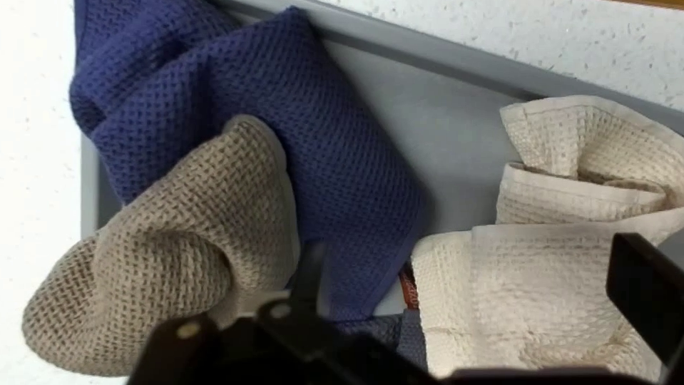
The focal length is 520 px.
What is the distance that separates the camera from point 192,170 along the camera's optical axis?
257mm

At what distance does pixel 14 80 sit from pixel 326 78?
0.672 feet

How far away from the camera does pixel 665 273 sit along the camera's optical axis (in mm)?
125

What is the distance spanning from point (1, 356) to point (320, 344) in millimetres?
468

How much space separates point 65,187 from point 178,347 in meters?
0.306

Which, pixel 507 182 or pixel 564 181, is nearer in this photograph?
pixel 564 181

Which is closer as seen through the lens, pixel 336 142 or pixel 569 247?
pixel 569 247

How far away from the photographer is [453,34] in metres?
0.275

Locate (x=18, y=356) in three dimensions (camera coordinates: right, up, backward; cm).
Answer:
(-26.9, -13.7, -45.0)

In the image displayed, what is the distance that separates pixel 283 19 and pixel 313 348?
18.8cm

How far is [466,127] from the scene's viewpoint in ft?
0.968

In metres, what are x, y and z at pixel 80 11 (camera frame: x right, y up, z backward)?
(-0.135, 0.094, -0.279)

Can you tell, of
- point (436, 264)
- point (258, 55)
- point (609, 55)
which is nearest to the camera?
point (258, 55)

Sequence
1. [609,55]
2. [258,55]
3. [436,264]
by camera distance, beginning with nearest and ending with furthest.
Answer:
[258,55]
[609,55]
[436,264]

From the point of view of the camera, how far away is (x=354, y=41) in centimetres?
27.9

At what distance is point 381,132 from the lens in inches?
11.66

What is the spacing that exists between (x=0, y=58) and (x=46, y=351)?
0.178m

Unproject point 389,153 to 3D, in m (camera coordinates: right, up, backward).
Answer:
(0.027, 0.022, -0.294)

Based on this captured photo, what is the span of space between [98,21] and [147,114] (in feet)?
0.240

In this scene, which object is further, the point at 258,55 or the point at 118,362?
the point at 118,362

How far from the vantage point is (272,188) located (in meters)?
0.279

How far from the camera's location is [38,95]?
1.100 feet

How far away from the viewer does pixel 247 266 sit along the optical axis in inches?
10.95
